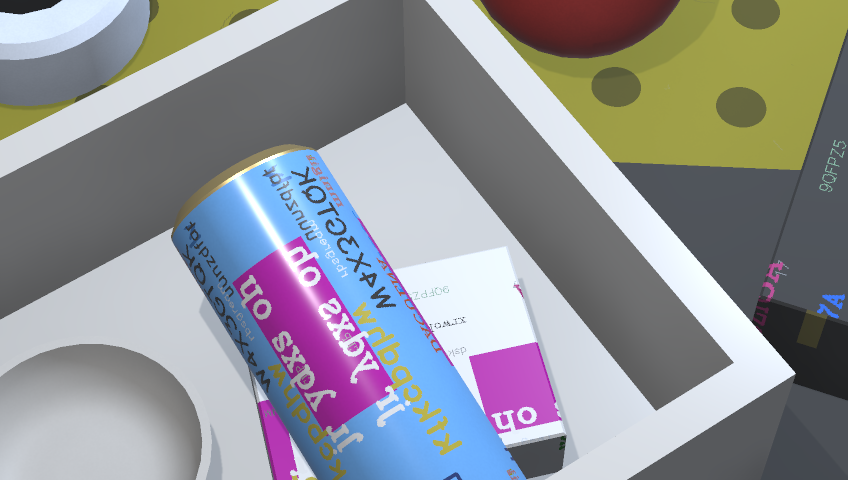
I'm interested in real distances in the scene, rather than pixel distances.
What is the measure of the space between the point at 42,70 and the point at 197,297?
3.99 inches

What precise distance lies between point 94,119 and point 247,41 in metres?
0.056

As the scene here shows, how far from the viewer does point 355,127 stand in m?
0.678

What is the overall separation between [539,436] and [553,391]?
0.135 feet

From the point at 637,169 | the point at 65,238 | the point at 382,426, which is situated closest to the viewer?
the point at 382,426

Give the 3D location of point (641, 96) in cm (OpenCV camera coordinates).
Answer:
(7.9, -5.2, 69.0)

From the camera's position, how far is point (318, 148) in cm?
67.4

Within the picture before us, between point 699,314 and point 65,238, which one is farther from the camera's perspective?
point 65,238

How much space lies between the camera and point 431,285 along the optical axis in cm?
61.2

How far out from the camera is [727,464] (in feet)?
1.872

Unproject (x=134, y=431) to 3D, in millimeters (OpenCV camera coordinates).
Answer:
(-93, 62, 611)

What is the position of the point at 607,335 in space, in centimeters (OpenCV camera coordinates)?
(6.0, 3.1, 62.3)

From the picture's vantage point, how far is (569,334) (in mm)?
633

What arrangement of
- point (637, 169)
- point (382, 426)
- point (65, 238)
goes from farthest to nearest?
point (637, 169)
point (65, 238)
point (382, 426)

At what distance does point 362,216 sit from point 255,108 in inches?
2.22

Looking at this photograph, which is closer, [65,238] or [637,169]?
[65,238]

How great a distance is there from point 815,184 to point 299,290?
0.175 metres

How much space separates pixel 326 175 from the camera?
58.2 cm

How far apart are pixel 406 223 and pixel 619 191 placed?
4.09 inches

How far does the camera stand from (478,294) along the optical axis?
2.002 feet

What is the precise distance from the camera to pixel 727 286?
646 millimetres

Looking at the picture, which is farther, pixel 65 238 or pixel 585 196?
pixel 65 238

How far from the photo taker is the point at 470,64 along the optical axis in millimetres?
611
